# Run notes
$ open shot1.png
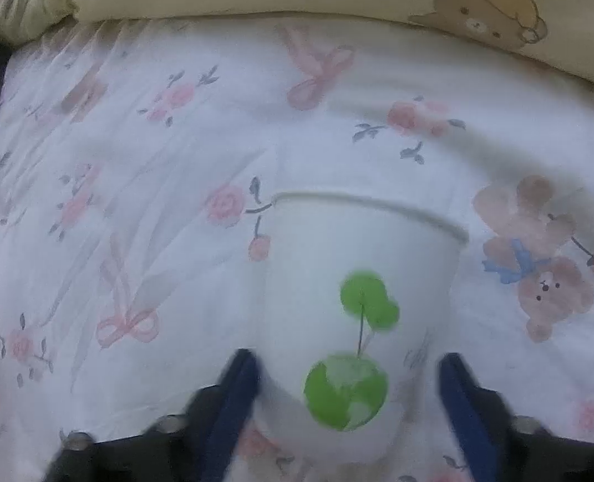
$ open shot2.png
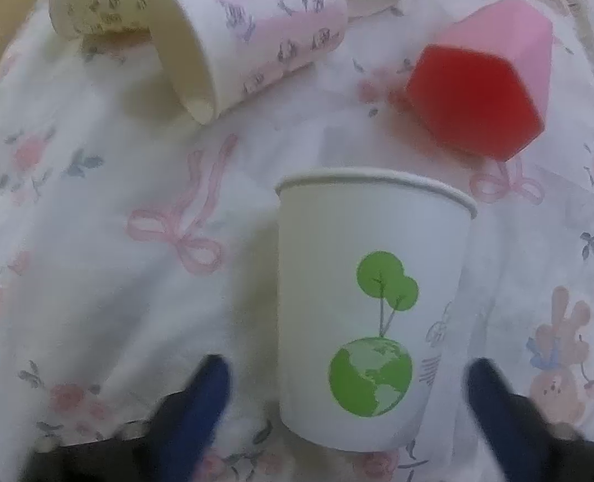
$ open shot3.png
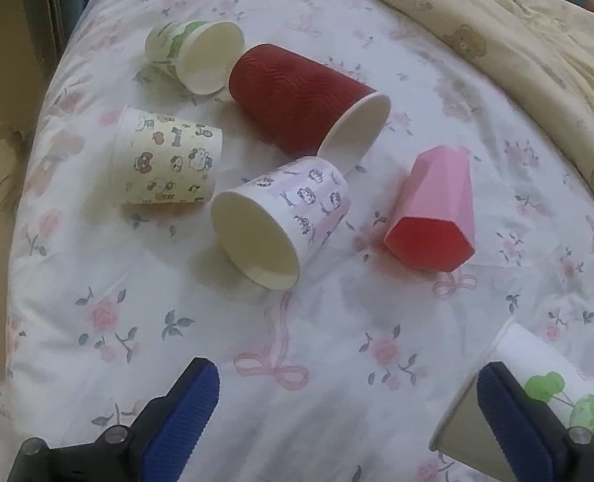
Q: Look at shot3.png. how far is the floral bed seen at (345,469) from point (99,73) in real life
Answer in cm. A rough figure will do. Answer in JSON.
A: {"value_cm": 40}
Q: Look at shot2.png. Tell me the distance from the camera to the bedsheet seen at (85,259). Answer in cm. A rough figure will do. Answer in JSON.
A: {"value_cm": 13}
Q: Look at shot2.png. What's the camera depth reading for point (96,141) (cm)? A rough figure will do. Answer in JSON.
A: {"value_cm": 15}
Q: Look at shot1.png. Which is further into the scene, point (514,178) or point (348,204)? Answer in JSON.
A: {"value": "point (514,178)"}
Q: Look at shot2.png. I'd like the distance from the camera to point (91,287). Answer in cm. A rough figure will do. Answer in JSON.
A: {"value_cm": 13}
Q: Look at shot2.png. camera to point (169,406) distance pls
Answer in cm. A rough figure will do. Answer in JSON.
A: {"value_cm": 8}
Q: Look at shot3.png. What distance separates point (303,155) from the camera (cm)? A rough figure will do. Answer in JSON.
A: {"value_cm": 25}
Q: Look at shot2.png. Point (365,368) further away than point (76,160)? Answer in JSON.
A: {"value": false}
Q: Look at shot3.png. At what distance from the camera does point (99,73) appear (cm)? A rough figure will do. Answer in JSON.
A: {"value_cm": 27}
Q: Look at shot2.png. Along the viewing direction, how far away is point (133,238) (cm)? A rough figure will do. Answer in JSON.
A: {"value_cm": 14}
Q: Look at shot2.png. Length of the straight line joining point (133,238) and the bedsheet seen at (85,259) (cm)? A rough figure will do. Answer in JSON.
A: {"value_cm": 3}
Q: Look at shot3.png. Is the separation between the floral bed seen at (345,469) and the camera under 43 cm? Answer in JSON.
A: {"value": true}
